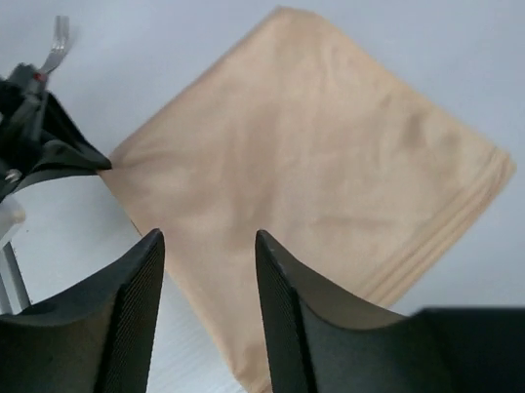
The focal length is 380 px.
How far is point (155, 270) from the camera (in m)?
0.120
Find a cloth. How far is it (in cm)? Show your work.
Pixel: (310, 156)
Opposite edges: (182, 289), (411, 89)
Span in the image = √((411 - 182)² + (289 - 89)²) = 304 px
Real span ≈ 25.6 cm
Distance = focal length × real span / span in the image = 380 × 25.6 / 304 = 32.0 cm
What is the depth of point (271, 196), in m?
0.316
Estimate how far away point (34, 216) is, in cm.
37.6
